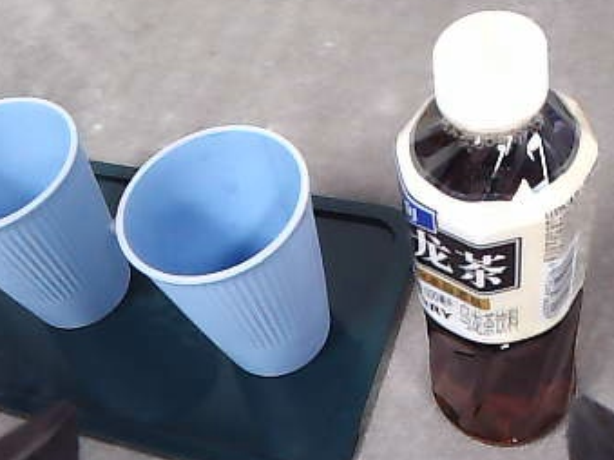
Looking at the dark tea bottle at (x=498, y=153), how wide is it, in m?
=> 0.055
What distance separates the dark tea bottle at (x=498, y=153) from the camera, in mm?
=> 230
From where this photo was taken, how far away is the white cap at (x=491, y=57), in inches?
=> 8.6
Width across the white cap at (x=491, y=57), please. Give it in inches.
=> 1.2
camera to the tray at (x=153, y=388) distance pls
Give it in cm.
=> 41.4
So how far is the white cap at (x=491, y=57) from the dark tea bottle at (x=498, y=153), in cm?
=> 2.7
